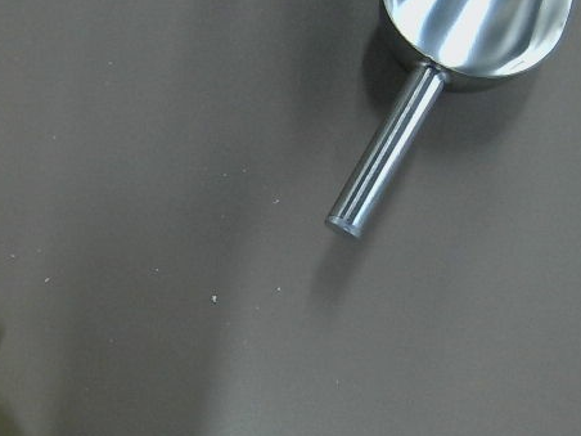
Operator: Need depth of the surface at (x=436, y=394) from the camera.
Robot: The camera is 33.8 cm from the surface at (x=436, y=394).
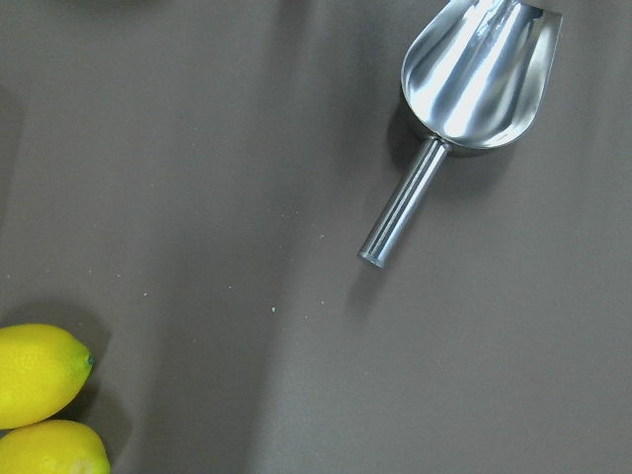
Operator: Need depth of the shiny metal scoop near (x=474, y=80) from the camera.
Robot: The camera is 32.6 cm from the shiny metal scoop near (x=474, y=80).
